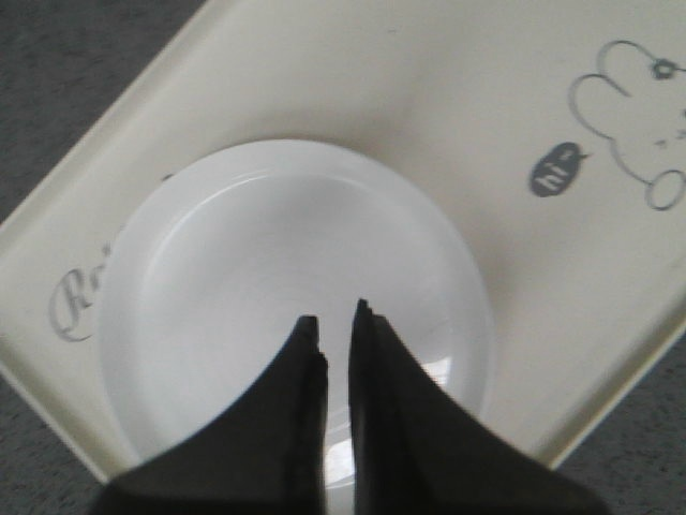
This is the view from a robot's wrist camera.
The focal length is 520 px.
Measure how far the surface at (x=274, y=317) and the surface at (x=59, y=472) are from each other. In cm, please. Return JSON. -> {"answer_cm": 13.2}
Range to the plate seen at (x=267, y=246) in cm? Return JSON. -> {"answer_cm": 26.1}
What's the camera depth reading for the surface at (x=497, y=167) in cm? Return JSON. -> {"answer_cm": 25.7}
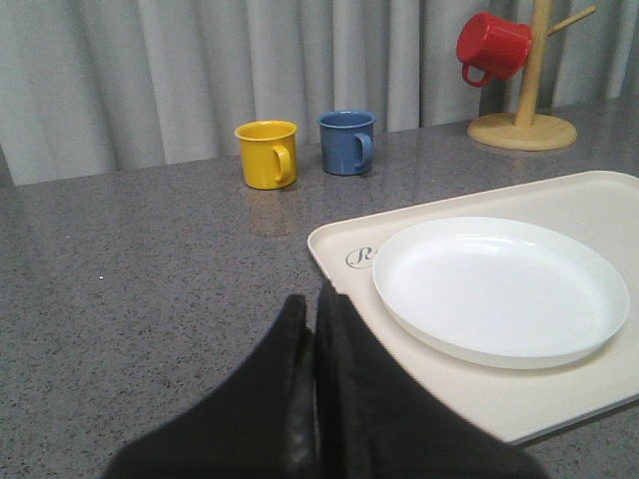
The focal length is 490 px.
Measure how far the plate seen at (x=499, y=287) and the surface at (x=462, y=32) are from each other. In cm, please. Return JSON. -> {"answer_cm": 43.0}
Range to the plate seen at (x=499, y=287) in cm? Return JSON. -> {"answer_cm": 39.6}
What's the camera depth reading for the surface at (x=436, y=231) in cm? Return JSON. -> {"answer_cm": 46.0}
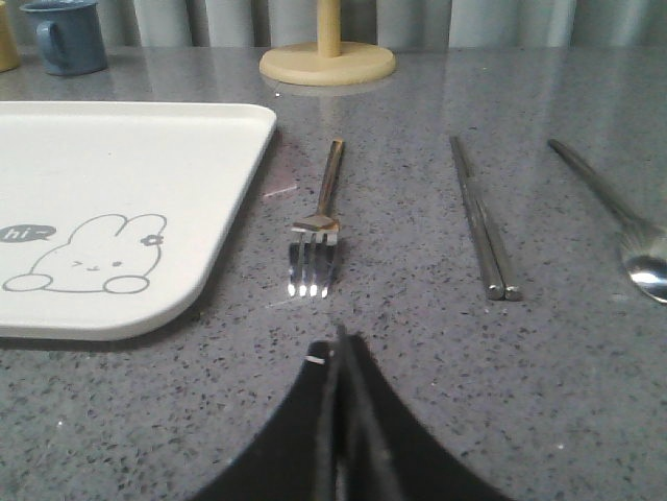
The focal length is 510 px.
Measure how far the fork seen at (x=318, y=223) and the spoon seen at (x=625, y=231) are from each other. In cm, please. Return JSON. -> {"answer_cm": 16.2}
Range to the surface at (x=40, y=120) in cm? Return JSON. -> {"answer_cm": 42.0}
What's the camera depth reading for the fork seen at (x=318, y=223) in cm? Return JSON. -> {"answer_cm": 24.3}
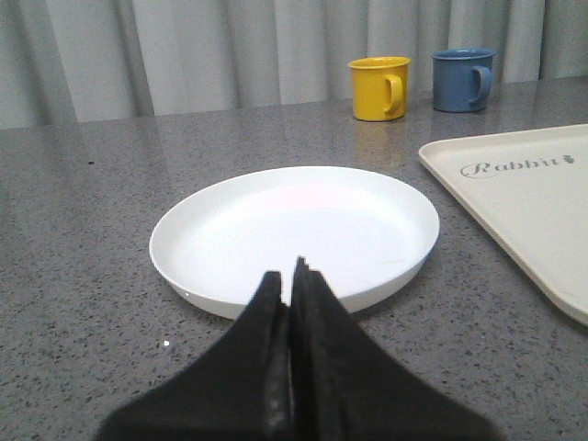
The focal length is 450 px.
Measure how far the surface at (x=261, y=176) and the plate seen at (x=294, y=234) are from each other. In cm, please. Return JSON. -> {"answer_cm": 8.2}
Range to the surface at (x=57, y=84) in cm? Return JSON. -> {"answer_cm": 69.1}
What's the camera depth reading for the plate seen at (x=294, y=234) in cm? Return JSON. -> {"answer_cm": 31.8}
